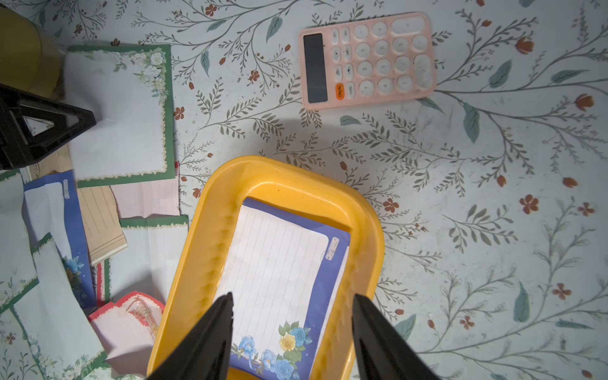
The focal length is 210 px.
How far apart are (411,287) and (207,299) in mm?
217

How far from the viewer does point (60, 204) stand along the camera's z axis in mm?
276

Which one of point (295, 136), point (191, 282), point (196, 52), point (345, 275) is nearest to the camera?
point (191, 282)

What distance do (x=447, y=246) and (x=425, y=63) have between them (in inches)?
7.07

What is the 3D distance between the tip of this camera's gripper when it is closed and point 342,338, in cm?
13.2

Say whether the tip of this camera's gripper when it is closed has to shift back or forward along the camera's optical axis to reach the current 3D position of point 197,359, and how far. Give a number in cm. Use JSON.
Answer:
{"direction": "back", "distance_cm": 3.6}

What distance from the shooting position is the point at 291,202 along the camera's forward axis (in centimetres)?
24.1

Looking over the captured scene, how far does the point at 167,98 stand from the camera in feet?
0.916

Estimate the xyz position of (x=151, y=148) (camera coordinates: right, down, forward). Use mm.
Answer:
(-188, -47, 279)

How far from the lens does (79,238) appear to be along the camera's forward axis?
0.904 feet

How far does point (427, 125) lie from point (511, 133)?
0.260 feet

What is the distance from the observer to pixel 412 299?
0.222 m

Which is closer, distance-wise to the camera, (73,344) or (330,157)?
(330,157)

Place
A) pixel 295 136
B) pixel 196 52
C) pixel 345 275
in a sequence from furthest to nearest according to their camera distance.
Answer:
1. pixel 196 52
2. pixel 295 136
3. pixel 345 275

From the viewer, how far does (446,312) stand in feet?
0.710

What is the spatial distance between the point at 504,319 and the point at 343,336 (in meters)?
0.162

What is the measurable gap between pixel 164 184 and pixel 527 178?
0.402 metres

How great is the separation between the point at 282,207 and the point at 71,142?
301 mm

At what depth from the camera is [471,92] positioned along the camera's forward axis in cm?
22.4

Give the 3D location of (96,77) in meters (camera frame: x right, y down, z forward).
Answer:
(-0.278, -0.142, 0.298)

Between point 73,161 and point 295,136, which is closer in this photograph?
point 295,136

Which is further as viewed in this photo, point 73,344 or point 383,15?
point 73,344

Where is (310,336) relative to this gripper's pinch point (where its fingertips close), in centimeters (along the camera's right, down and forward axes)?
(1.5, 9.8, 13.1)

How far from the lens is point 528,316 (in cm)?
20.5

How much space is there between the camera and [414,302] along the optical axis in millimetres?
221

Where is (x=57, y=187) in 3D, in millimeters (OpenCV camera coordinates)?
(-310, 1, 277)

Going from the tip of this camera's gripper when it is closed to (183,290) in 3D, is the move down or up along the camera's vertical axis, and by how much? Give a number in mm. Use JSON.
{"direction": "down", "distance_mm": 38}
